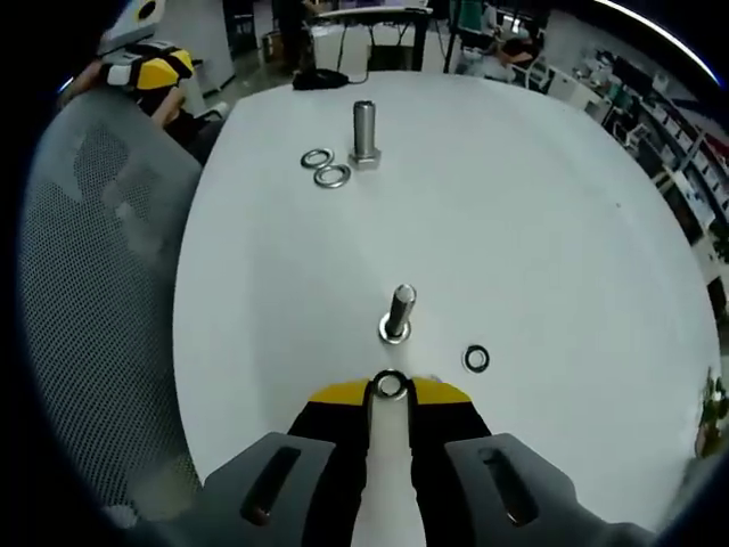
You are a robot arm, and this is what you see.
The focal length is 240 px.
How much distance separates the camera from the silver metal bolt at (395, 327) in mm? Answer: 126 mm
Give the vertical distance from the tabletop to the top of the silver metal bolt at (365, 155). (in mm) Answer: 67 mm
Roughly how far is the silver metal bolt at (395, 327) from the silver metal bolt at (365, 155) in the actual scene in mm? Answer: 166 mm
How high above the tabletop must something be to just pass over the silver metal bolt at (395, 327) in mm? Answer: 63 mm
